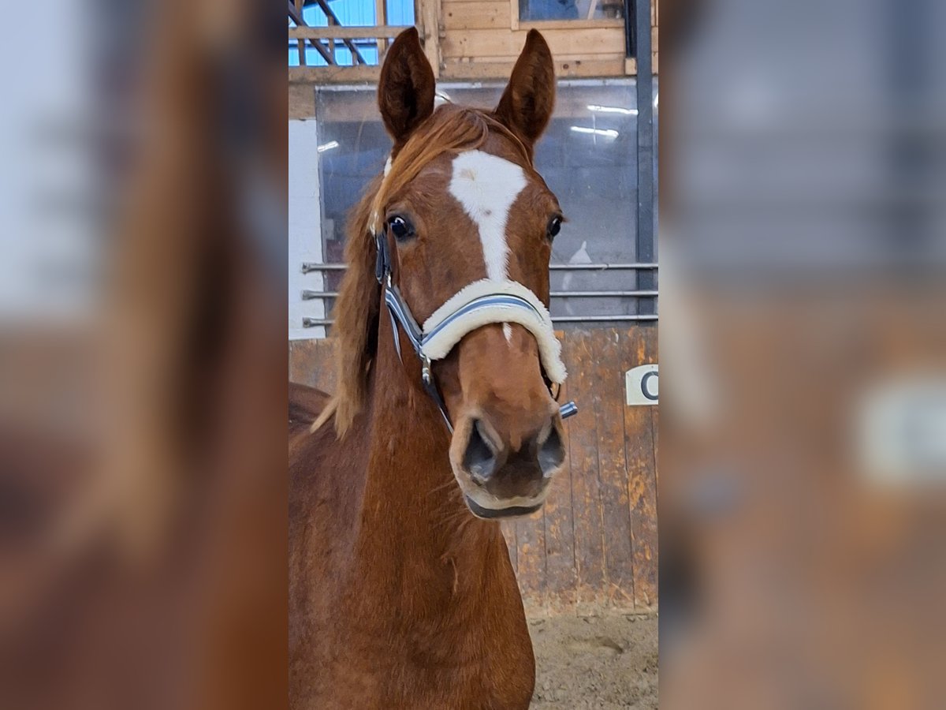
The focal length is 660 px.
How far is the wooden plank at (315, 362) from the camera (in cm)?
283.6
